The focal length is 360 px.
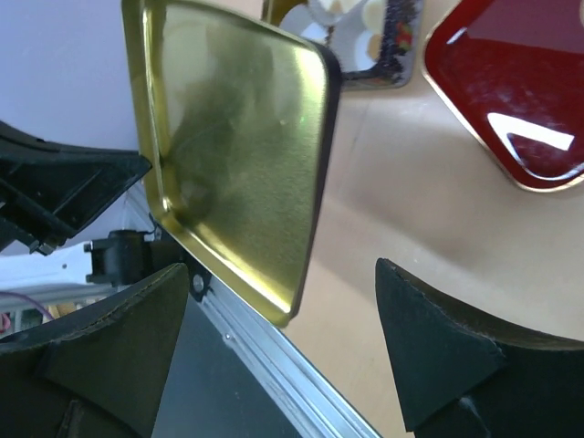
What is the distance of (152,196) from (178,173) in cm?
4.1

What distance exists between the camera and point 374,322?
0.36 m

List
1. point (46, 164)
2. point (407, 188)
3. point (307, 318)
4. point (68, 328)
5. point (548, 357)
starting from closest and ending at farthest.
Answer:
1. point (548, 357)
2. point (68, 328)
3. point (46, 164)
4. point (407, 188)
5. point (307, 318)

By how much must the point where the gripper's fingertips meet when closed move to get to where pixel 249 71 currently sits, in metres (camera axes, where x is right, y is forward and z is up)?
(-0.019, 0.050, 0.102)

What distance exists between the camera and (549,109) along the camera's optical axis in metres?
0.25

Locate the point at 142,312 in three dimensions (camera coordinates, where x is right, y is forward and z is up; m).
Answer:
(-0.043, 0.103, -0.026)

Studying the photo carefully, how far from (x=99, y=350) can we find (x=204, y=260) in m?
0.21

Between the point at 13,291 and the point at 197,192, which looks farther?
the point at 13,291

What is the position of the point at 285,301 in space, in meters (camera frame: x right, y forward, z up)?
(-0.006, 0.245, -0.054)

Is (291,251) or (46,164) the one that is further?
(46,164)

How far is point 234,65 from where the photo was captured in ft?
0.68

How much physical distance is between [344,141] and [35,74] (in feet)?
1.95

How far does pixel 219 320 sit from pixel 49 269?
0.26 m

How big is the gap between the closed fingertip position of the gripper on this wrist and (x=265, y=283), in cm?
11.2

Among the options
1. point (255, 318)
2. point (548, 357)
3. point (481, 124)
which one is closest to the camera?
point (548, 357)

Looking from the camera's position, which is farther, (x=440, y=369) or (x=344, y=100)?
(x=344, y=100)

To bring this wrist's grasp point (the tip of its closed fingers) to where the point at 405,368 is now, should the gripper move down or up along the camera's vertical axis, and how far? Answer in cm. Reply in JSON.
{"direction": "down", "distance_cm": 2.6}

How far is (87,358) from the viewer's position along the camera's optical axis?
0.251 feet

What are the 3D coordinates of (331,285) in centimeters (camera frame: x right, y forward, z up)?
(4.3, 40.6, -7.1)

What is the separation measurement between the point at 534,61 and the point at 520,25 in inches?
1.23

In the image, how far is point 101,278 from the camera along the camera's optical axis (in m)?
0.53

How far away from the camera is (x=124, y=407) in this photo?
93mm

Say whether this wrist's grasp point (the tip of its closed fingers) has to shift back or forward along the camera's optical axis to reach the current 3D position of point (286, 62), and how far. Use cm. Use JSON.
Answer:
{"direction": "forward", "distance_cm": 2.8}

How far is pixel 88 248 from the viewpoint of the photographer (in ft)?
1.73

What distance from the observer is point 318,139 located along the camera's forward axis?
0.18m

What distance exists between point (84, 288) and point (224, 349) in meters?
0.25

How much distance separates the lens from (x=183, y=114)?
260 millimetres
